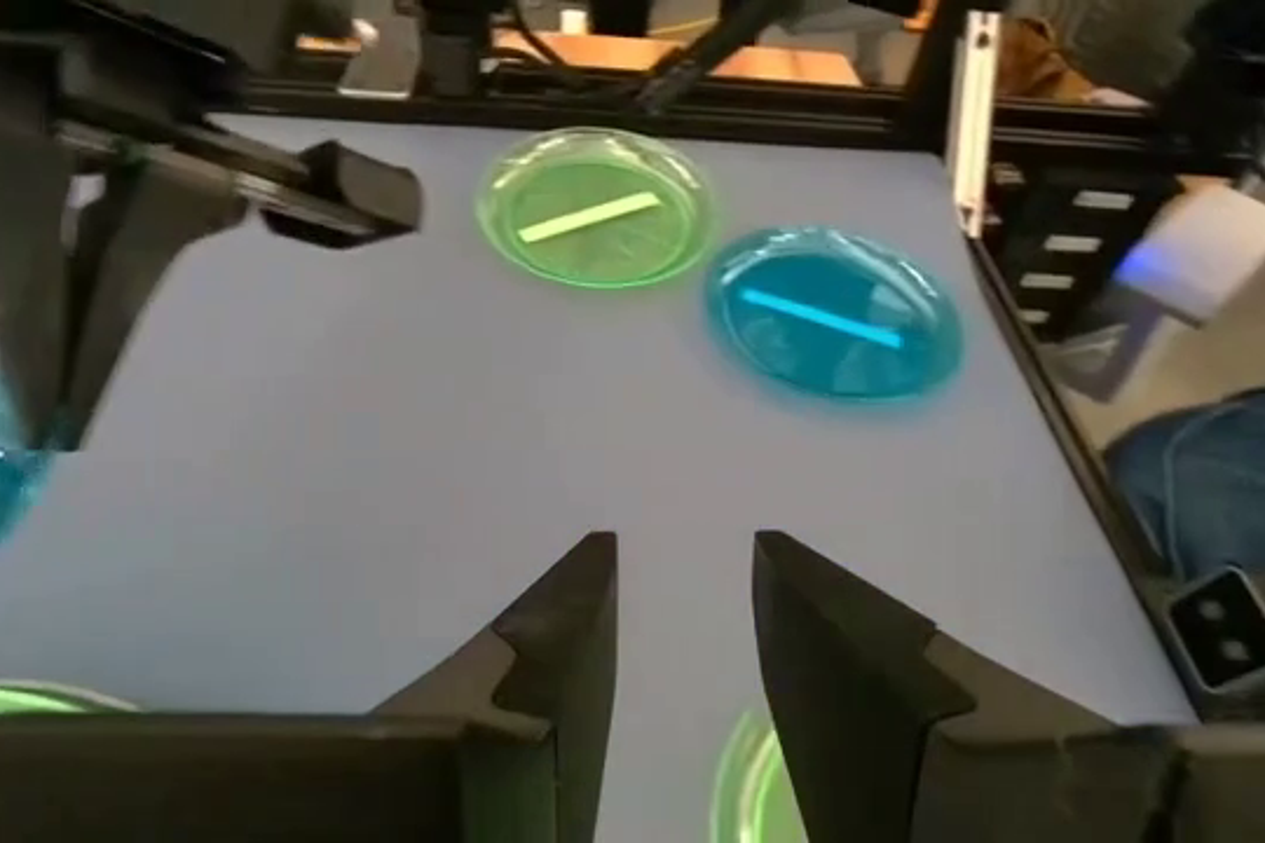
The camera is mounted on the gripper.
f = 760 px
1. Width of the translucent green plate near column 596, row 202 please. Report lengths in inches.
6in
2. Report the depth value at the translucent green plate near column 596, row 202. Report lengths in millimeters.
515mm
